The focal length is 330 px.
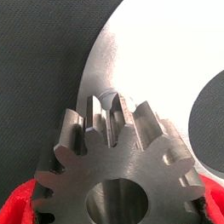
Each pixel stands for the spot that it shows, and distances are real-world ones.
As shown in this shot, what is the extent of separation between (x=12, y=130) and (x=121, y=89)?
48 mm

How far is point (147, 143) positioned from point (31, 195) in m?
0.032

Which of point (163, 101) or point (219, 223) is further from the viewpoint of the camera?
point (163, 101)

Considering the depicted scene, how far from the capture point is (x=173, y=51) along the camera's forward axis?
0.397ft

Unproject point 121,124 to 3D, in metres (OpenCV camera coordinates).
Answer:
(0.002, 0.003, 0.078)

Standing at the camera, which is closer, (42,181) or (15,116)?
(42,181)

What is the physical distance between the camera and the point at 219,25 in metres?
0.119

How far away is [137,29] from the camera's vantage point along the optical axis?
0.118m

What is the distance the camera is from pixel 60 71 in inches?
5.00

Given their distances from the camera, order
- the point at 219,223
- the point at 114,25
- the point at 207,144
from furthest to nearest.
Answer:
1. the point at 207,144
2. the point at 114,25
3. the point at 219,223

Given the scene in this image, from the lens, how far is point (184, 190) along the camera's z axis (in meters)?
0.079

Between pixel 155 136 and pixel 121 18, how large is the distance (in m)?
0.057

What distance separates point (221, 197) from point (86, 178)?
34 millimetres

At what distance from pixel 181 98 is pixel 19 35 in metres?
0.066

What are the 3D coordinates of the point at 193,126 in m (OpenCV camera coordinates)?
(0.033, 0.006, 0.136)

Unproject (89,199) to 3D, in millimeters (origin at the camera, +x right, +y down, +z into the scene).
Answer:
(-6, 22, 84)

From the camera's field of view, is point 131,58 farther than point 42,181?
Yes

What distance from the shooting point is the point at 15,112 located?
132 millimetres

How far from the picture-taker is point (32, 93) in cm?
12.9

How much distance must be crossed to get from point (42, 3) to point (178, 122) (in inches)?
2.70

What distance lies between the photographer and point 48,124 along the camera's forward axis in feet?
0.437

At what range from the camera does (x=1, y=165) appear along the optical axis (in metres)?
0.138

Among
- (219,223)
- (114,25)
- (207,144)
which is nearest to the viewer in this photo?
(219,223)
